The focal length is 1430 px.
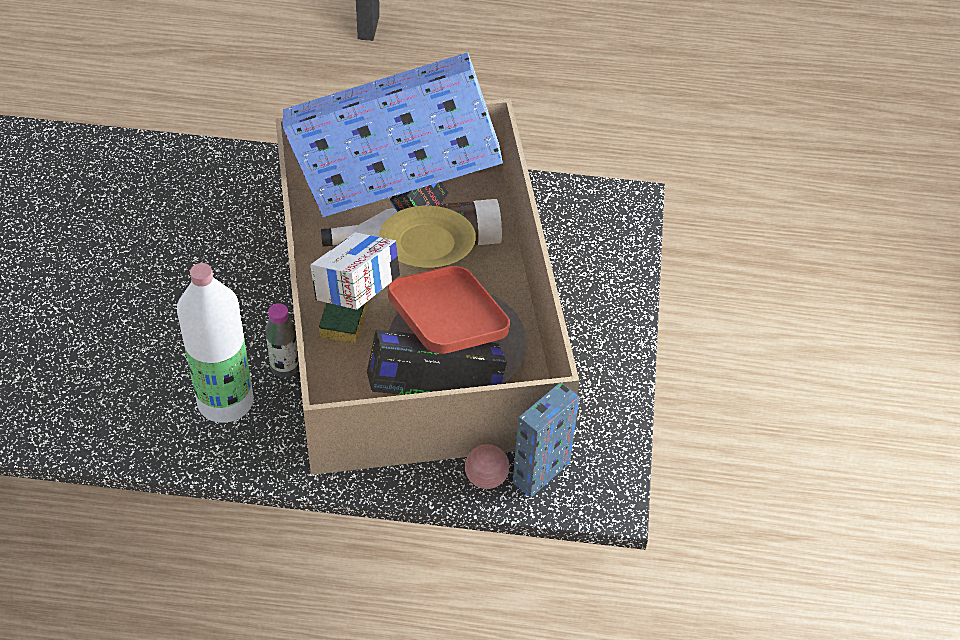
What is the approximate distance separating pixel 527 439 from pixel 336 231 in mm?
566

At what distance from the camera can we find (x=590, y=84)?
12.220 feet

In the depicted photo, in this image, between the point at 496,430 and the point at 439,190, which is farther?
the point at 439,190

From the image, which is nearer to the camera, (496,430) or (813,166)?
(496,430)

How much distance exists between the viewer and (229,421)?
2.22 meters

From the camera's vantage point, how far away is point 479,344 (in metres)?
2.18

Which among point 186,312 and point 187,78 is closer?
point 186,312

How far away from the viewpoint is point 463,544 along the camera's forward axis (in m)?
2.87

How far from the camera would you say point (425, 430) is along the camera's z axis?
2121 millimetres

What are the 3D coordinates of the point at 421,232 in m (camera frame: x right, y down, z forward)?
(-0.094, -0.141, 2.312)

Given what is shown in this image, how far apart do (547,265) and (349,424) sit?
40.1 centimetres

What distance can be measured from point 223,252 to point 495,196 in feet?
1.59

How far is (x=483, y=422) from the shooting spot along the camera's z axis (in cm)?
212.8

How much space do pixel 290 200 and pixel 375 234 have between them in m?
0.21

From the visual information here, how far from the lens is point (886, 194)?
351.0 cm

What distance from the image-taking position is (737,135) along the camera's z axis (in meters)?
3.62

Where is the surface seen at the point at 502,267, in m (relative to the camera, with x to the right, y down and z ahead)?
(0.038, -0.089, 2.431)
